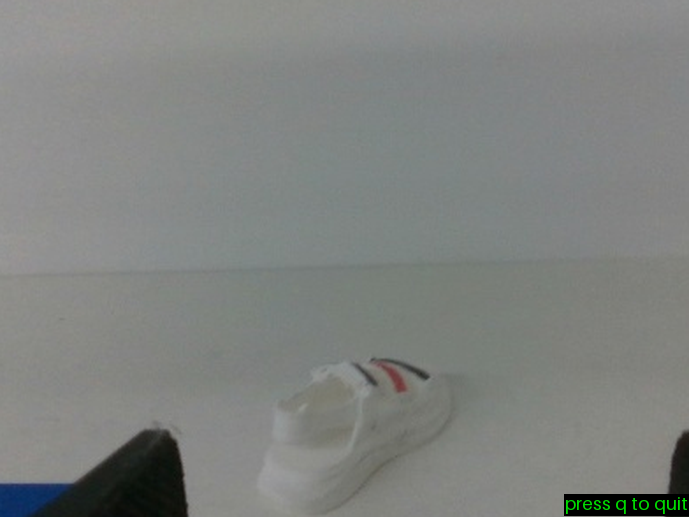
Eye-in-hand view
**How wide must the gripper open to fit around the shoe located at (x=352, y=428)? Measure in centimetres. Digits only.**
6.1

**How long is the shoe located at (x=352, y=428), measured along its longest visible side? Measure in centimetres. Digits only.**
11.3

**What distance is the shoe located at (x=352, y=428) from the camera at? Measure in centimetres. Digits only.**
42.4

